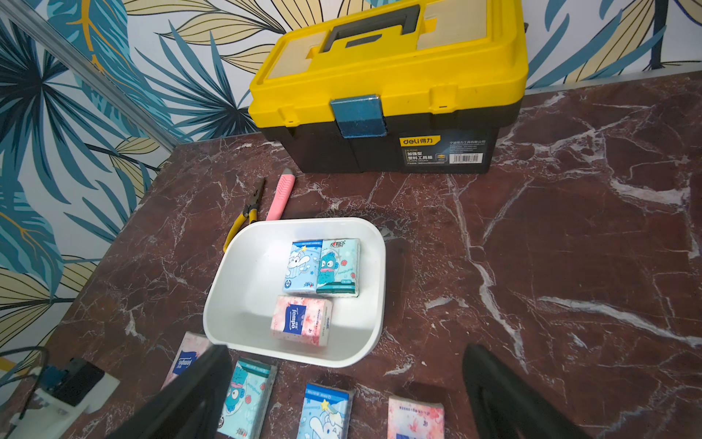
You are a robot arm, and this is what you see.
To center the toolbox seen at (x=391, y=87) on the gripper's axis, what sideways and vertical motion is required?
[a] 5.1 cm to the left; 8.5 cm down
[b] 5.1 cm to the right; 8.5 cm down
[c] 5.1 cm to the left; 8.5 cm up
[d] 5.1 cm to the right; 8.5 cm up
[d] 5.1 cm to the right; 8.5 cm up

Give the lateral move that would center the gripper on the teal cartoon pack seen at (x=337, y=279). Use cm.
1.2 cm to the left.

